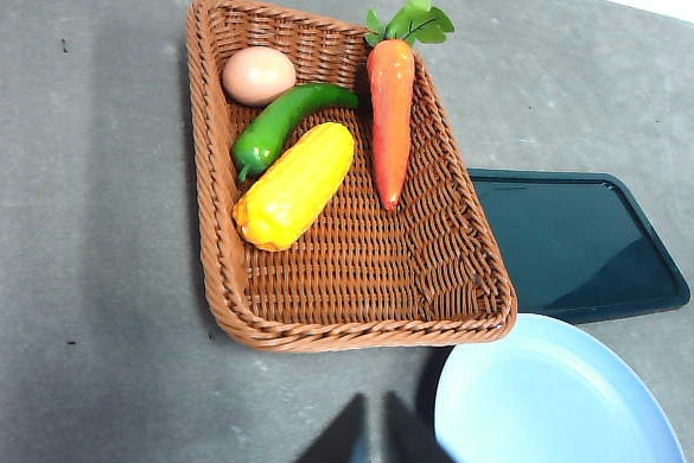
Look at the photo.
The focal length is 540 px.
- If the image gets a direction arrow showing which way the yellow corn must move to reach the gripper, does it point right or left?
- Right
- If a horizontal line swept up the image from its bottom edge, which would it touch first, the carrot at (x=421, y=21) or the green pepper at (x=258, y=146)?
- The green pepper
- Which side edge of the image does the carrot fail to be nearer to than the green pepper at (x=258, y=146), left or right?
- Left
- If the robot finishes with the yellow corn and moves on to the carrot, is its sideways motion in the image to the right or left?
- Right
